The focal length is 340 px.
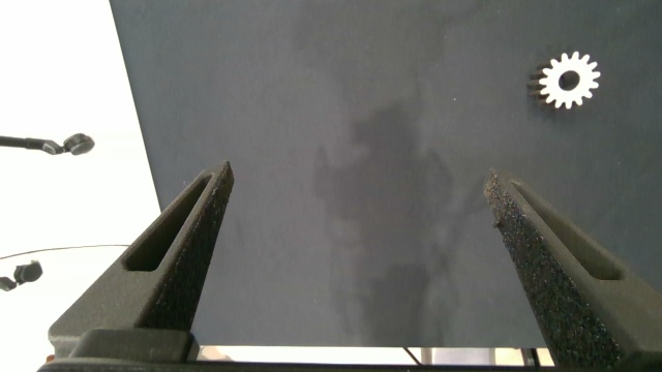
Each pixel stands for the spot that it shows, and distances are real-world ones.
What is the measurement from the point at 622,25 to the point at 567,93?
0.235 ft

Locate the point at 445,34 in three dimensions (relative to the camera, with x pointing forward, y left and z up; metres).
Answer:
(0.287, -0.098, 0.130)

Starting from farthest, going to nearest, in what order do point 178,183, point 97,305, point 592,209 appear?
point 178,183, point 592,209, point 97,305

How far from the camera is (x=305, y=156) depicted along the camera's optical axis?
334 mm

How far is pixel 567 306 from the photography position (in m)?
0.08

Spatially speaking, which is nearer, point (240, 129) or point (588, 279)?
point (588, 279)

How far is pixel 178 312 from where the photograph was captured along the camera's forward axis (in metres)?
0.08

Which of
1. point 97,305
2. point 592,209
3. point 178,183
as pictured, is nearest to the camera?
point 97,305

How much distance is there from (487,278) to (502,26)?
0.23 metres

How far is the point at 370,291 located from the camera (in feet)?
1.17

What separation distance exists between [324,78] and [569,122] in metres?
0.22

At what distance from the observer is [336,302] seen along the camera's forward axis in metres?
0.37

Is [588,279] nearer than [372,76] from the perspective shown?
Yes

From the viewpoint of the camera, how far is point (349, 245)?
1.145 ft

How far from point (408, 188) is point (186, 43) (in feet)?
0.84

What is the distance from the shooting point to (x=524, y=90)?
28.7 cm

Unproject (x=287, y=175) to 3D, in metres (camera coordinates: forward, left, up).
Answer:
(0.342, 0.045, 0.011)

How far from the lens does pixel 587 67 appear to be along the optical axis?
0.26 metres

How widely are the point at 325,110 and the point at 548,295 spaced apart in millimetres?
261

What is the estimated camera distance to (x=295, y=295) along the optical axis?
373 millimetres

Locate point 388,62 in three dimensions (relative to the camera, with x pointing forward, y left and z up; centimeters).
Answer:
(30.0, -5.1, 11.1)

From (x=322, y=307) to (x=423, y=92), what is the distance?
248mm

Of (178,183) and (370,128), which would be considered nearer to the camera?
(370,128)
